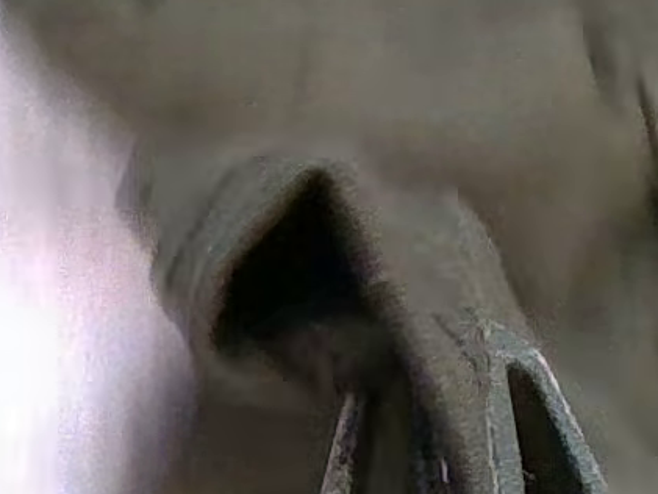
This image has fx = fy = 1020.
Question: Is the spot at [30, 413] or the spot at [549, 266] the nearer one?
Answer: the spot at [30, 413]

